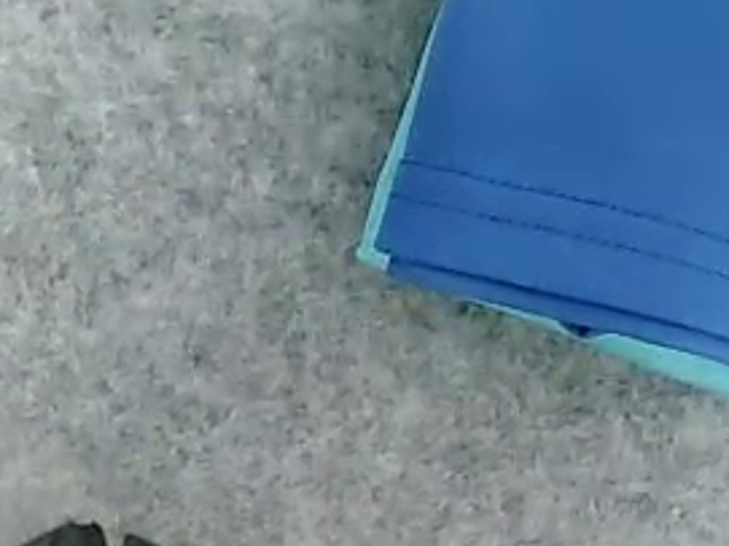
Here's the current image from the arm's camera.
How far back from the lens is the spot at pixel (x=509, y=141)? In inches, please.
8.6 in from the camera.
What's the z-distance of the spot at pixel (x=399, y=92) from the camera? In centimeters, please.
About 25.3 cm from the camera.
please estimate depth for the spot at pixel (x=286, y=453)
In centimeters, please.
About 25.7 cm from the camera.
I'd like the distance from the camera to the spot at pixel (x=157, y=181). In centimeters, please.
The camera is 24.3 cm from the spot at pixel (x=157, y=181).
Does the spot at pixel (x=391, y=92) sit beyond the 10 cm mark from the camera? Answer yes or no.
Yes.
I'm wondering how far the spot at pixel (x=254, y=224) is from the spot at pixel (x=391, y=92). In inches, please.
I'd say 1.5 in.
